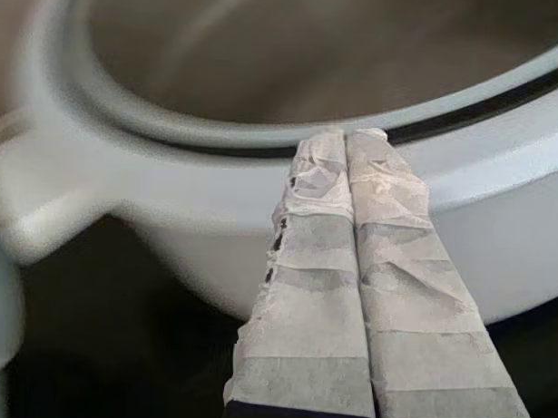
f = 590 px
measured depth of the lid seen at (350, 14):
0.413 meters.
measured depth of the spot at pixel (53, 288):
0.348 meters.
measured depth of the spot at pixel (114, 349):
0.308 meters.
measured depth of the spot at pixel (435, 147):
0.164 meters.
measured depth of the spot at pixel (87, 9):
0.308 meters.
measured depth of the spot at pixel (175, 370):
0.290 meters.
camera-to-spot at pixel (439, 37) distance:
0.383 meters.
